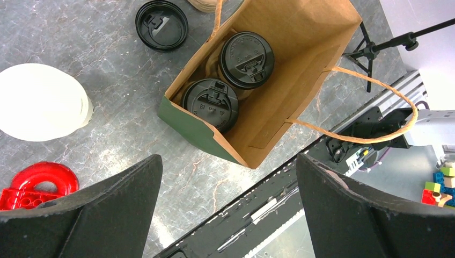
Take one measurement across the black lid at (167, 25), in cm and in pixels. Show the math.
Real size ≈ 9.2 cm
Opposite edges: (136, 25), (188, 25)
Apparent size = 188 - 136 = 52 px
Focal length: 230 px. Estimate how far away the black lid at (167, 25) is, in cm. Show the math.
Distance = focal length × real size / apparent size = 230 × 9.2 / 52 = 40.7 cm
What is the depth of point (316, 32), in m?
0.308
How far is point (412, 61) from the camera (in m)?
0.692
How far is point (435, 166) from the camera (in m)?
0.719
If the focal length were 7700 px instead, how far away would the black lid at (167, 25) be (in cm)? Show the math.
Distance = focal length × real size / apparent size = 7700 × 9.2 / 52 = 1362.3 cm
